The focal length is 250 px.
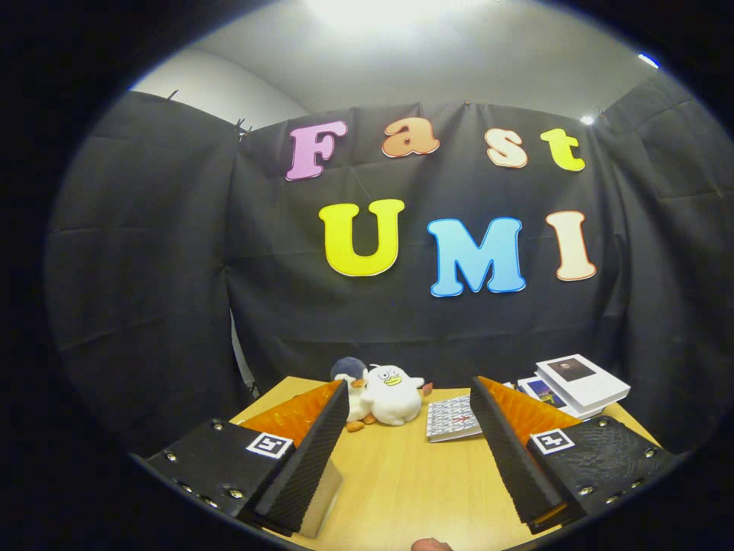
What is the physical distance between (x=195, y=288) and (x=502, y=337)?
1.246 m

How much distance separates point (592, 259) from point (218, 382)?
5.560ft

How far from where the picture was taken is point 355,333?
0.933 meters

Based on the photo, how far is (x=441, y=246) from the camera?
85.9 centimetres

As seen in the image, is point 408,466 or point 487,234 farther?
point 487,234

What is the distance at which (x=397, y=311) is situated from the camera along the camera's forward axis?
0.898 metres

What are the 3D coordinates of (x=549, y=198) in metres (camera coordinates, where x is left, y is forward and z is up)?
(-0.690, 0.745, 0.360)

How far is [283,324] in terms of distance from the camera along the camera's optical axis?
1.003 m

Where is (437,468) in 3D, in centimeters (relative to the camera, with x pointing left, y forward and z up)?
(-12.6, 36.5, -47.4)

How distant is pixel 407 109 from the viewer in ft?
2.953

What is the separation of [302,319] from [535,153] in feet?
4.124

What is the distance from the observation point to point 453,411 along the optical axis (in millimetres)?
524

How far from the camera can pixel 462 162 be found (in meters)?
0.837

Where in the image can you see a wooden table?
(409, 490)

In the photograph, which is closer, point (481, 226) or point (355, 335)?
point (481, 226)

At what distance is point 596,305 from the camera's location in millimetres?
672

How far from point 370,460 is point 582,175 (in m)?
1.369

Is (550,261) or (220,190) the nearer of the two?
(550,261)
